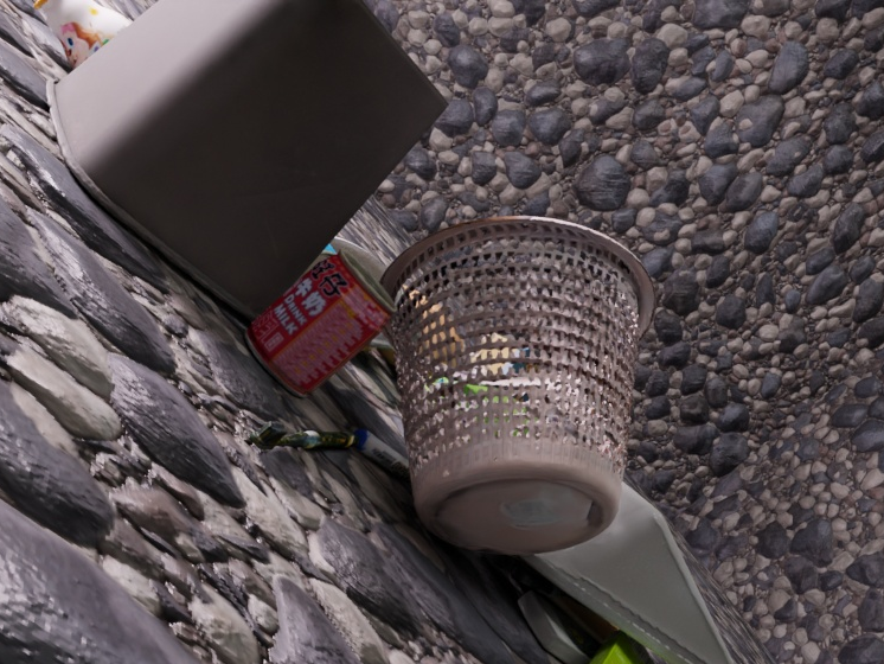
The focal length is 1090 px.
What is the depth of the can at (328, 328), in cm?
77.9
